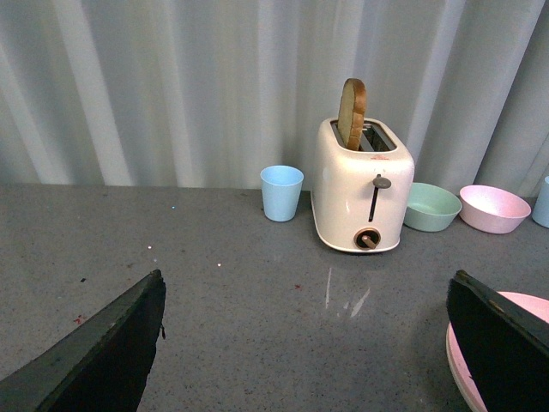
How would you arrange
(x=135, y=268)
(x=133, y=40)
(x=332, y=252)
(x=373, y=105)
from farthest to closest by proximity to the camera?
1. (x=373, y=105)
2. (x=133, y=40)
3. (x=332, y=252)
4. (x=135, y=268)

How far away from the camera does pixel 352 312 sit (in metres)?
0.45

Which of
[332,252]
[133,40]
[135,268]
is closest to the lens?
[135,268]

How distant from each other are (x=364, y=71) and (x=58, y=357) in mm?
669

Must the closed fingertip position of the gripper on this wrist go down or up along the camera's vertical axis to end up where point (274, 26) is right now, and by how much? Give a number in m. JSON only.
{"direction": "up", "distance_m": 0.330}

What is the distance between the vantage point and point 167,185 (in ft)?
2.48

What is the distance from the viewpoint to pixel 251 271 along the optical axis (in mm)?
515

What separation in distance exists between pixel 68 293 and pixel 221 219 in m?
0.27

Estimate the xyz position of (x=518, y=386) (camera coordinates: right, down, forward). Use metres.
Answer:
(0.053, 0.038, 0.074)

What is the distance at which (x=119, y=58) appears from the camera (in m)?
0.61

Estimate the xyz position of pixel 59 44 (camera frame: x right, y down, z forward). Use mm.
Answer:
(-379, -294, 599)

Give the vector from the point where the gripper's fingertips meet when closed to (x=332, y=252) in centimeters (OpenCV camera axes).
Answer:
(8.6, 4.7, 45.7)

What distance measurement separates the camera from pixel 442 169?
2.378 ft

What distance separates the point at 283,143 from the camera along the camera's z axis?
2.312ft

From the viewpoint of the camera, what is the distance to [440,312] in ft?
1.50

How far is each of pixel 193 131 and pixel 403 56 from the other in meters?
0.42

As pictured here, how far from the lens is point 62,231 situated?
59.3 cm

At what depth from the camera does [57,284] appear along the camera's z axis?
1.581 feet

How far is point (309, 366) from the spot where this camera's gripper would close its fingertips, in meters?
0.32

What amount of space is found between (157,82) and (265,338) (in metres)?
0.50

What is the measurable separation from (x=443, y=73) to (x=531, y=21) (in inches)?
5.42

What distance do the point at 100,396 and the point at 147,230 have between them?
56.5 centimetres

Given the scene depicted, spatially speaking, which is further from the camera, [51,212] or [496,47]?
[51,212]

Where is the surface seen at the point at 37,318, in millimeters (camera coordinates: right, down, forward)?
(-300, 136, 430)

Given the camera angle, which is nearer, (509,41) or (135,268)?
(135,268)

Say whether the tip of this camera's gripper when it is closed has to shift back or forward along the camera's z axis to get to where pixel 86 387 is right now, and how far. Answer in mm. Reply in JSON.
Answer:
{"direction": "back", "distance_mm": 39}

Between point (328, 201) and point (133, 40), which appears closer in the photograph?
point (328, 201)
